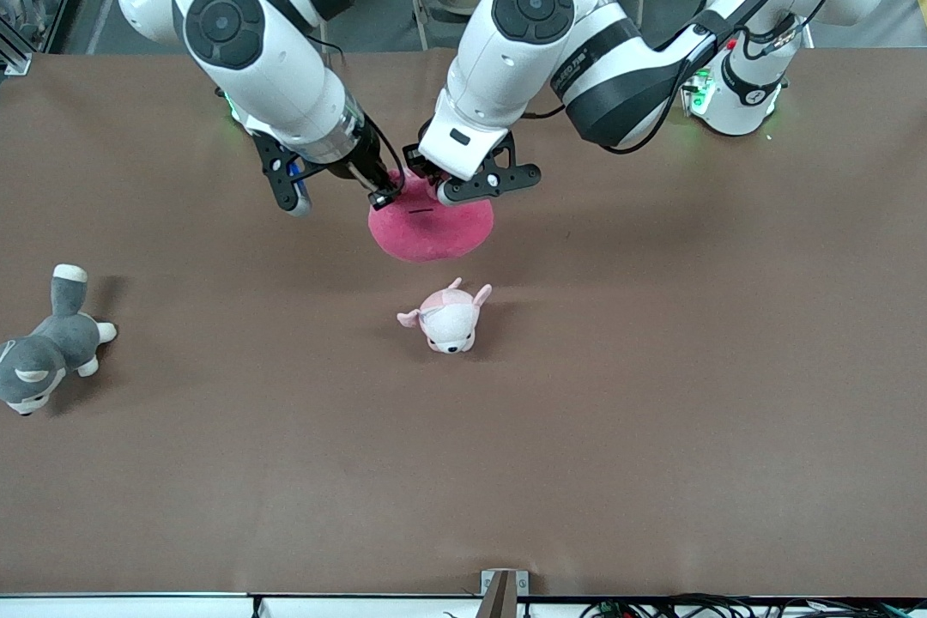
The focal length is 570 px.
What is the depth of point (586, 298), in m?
1.14
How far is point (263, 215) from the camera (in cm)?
123.1
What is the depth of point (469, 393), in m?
1.08
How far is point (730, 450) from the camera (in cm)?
103.1
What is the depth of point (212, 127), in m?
1.30
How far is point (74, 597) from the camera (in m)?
0.97
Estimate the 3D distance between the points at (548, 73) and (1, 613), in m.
1.24
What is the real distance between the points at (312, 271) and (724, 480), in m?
0.90
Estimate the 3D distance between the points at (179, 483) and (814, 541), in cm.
113.2
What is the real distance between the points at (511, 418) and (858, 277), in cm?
76.6
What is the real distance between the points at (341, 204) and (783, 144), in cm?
98.7
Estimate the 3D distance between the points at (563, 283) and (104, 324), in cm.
92.0
